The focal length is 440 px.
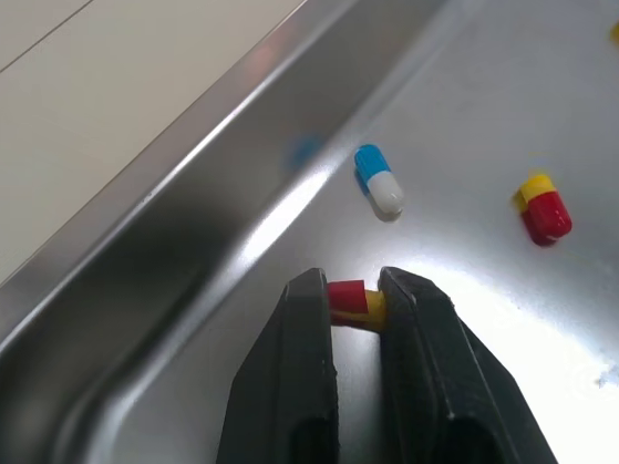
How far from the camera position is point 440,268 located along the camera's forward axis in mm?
108

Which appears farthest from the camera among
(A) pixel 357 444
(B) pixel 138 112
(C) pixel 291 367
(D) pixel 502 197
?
(B) pixel 138 112

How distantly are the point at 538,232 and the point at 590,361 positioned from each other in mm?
33

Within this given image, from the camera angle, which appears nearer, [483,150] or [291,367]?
[291,367]

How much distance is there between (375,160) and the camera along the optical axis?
4.52 inches

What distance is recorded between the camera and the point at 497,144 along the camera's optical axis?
12.4cm

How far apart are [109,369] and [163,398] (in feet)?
0.045

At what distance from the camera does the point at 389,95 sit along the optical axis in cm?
13.6

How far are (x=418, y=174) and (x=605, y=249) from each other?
0.167ft

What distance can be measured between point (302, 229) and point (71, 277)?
56 mm

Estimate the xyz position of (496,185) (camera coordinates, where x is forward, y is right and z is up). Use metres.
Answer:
(0.118, 0.052, 0.013)

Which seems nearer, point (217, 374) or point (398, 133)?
point (217, 374)

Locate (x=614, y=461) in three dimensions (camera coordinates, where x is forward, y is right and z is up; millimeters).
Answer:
(86, 63, -47)

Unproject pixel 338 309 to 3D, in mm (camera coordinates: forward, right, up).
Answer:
(93, 7, -17)

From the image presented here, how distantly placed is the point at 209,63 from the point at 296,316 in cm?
10.5

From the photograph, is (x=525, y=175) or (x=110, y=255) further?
(x=525, y=175)

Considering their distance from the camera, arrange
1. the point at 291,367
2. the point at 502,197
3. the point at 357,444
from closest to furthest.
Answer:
1. the point at 291,367
2. the point at 357,444
3. the point at 502,197

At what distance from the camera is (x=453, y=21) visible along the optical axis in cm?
14.8

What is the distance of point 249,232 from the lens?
0.384ft

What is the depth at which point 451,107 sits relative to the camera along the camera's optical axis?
131mm

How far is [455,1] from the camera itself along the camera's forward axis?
0.498 ft

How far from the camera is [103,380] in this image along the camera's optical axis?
3.84 inches

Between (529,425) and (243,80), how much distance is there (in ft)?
0.329
